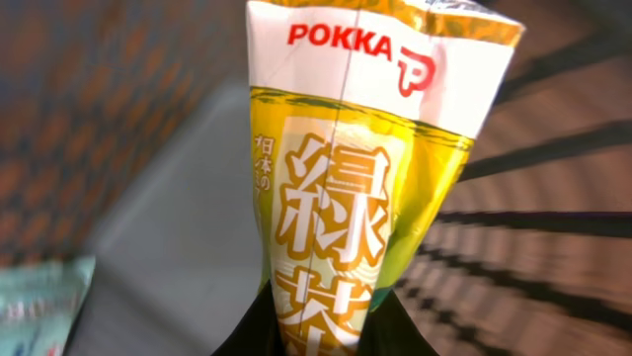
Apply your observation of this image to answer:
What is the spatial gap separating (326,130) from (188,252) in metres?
0.273

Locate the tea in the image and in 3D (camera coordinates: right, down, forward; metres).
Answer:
(365, 178), at (0.009, 0.000, 0.062)

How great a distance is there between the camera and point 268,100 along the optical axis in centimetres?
6.5

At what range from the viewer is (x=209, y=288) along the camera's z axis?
0.293 m

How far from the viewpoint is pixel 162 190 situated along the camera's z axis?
0.296m

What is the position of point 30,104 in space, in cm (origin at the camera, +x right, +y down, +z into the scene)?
(-15.2, -4.0, 16.8)

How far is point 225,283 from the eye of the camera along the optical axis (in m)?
0.295

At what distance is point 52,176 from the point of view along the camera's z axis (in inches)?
8.25

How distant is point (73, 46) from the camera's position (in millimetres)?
168

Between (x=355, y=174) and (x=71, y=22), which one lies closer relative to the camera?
(x=355, y=174)

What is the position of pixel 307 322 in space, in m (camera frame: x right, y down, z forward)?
(-0.002, 0.029, 0.064)

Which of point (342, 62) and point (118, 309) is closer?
point (342, 62)

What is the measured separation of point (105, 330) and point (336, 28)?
1.117 feet

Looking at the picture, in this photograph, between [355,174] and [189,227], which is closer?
[355,174]

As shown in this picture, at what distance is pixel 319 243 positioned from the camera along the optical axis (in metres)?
0.063

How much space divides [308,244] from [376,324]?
0.022 m

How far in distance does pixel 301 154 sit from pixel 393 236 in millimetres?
26

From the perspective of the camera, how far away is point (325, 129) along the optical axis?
62mm

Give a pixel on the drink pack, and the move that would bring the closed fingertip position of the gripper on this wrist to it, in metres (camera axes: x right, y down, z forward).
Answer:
(365, 148), offset (0.010, -0.039, -0.034)
